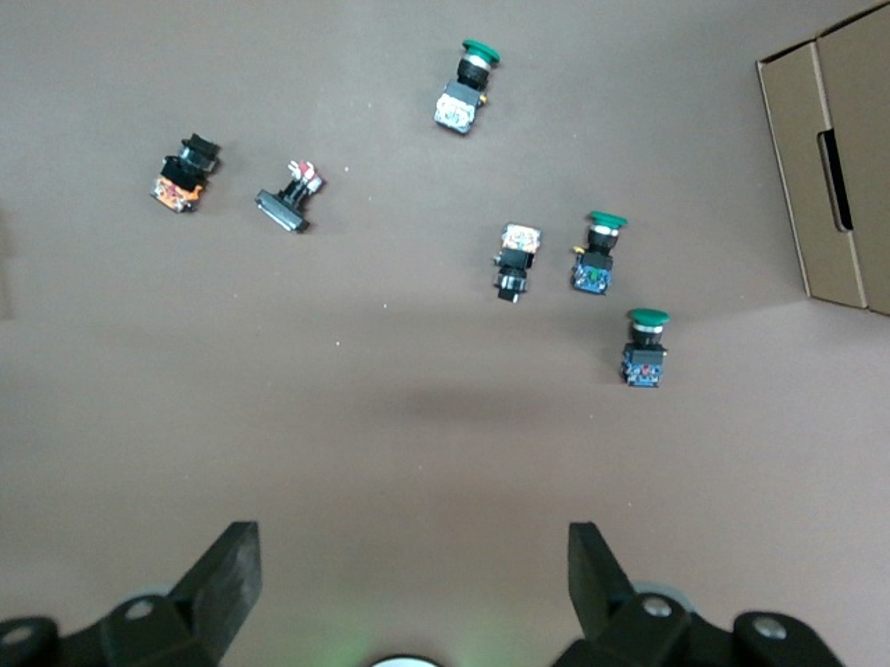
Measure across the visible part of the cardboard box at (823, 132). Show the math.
Actual span ≈ 23.7 cm
Opposite edges: (823, 32), (823, 298)
Span in the image = 298 − 32 = 266 px
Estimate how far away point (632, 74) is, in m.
0.51
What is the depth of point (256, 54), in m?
0.52
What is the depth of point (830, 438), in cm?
58.2
